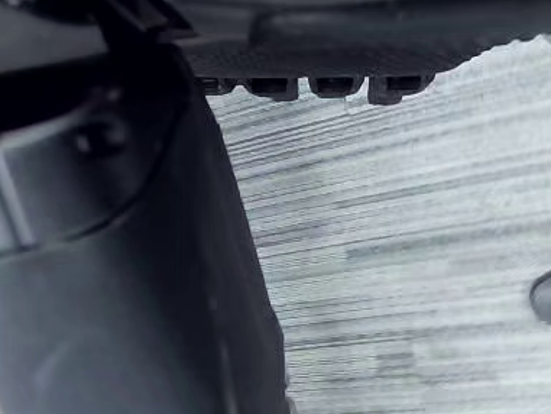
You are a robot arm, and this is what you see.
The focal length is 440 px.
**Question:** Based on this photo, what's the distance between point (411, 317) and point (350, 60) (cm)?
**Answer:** 58.2 centimetres.

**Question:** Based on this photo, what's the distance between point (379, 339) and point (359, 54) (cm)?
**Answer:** 60.5 centimetres.

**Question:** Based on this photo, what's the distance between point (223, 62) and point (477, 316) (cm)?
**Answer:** 58.7 centimetres.

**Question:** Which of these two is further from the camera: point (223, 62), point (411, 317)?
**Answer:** Point (411, 317).

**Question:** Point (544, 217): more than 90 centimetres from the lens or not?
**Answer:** No.

